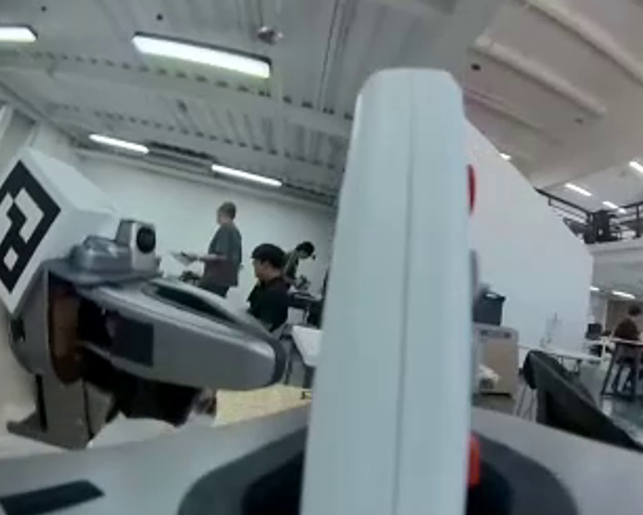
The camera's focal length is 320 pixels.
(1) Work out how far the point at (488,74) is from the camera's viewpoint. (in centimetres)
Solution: 435.1 centimetres from the camera.
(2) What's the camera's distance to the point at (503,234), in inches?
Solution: Somewhere near 129.3 inches.
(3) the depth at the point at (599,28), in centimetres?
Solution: It's about 298.8 centimetres away.
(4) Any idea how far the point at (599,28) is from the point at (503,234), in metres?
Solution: My estimate is 3.896 metres.
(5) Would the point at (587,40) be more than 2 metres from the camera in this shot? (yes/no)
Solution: yes
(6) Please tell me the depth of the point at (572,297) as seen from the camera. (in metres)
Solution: Roughly 3.539 metres from the viewpoint.
